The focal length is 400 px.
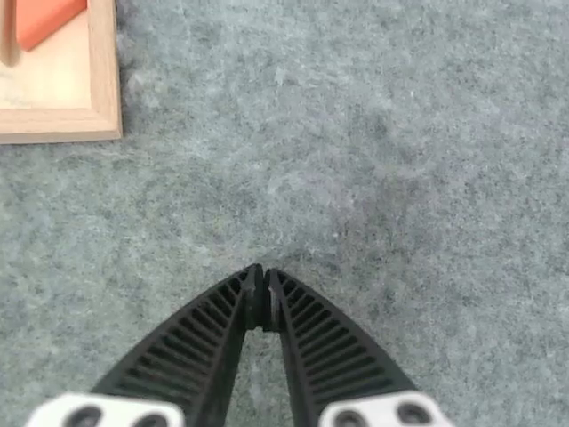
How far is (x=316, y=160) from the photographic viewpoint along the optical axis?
0.17 meters

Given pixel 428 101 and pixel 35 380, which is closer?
pixel 35 380

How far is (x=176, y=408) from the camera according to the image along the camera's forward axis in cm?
7.2

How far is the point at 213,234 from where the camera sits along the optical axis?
0.500 feet

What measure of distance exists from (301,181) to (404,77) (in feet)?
0.25

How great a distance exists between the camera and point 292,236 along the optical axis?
0.16 m

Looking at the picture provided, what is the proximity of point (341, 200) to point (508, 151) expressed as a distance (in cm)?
9.3

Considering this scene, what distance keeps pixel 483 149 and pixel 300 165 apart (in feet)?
0.31

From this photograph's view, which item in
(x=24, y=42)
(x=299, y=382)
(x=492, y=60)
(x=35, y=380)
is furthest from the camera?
(x=492, y=60)

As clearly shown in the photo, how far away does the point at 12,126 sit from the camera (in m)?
0.14

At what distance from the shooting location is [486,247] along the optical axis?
181 mm

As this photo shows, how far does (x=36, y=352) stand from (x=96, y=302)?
23mm

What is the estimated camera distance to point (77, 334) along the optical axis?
0.13 metres

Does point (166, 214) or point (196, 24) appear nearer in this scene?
point (166, 214)

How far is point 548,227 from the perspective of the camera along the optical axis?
0.19m

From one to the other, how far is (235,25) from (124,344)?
0.454ft

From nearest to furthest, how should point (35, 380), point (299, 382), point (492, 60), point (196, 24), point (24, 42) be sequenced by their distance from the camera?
point (299, 382)
point (35, 380)
point (24, 42)
point (196, 24)
point (492, 60)

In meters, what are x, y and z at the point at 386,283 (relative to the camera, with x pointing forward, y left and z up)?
(0.165, -0.038, -0.029)

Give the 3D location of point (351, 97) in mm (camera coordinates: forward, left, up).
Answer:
(184, -27, 53)

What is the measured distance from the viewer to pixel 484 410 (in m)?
0.16

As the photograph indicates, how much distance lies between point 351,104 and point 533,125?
3.95 inches

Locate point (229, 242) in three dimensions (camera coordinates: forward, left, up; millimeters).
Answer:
(153, 24, -11)

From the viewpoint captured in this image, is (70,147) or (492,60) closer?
(70,147)
